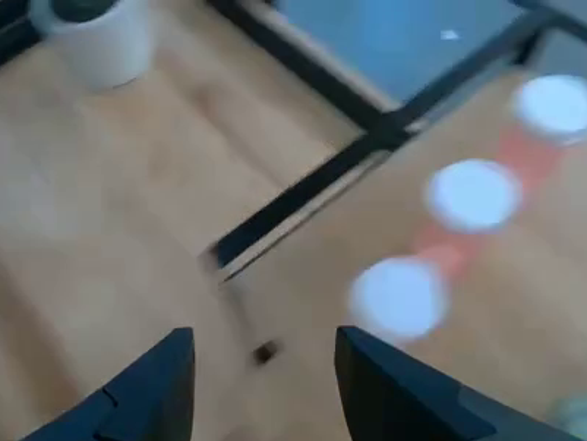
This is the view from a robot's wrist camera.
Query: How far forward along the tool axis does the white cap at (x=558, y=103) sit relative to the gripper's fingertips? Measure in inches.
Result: 3.2 in.
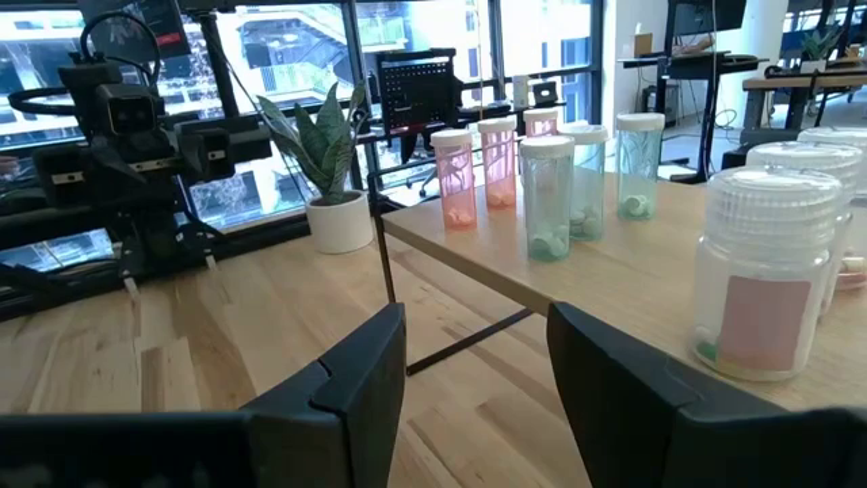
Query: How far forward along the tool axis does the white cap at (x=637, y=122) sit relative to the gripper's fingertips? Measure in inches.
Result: 6.4 in.
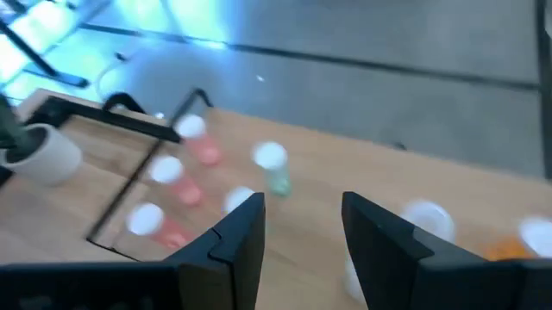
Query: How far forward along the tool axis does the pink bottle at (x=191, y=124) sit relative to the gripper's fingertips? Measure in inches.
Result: 6.6 in.
